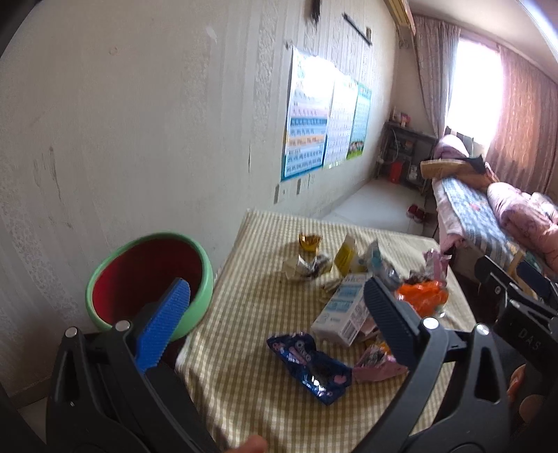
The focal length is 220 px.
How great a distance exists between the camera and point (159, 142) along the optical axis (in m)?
0.432

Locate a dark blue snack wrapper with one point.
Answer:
(310, 365)

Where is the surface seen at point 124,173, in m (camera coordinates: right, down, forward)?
(-0.349, -0.109, 0.390)

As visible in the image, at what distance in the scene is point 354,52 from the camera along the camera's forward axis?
36.36 inches

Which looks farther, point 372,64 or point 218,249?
point 372,64

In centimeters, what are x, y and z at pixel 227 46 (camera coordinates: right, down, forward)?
(-13.8, -47.4, 43.0)

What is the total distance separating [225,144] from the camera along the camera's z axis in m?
0.596

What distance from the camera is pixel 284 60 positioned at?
1.992 feet

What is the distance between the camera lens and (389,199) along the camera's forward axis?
186.3 cm

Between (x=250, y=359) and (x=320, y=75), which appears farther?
(x=320, y=75)

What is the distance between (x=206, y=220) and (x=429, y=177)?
1.578m

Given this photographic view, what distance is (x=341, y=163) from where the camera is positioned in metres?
1.347

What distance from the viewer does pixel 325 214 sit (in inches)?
57.37

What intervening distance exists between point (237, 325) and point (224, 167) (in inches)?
18.78

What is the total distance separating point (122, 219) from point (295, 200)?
0.791 metres

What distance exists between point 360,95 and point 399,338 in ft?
5.040

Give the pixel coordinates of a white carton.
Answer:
(343,313)

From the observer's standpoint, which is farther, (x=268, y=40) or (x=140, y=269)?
(x=268, y=40)

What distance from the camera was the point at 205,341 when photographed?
26.3 centimetres
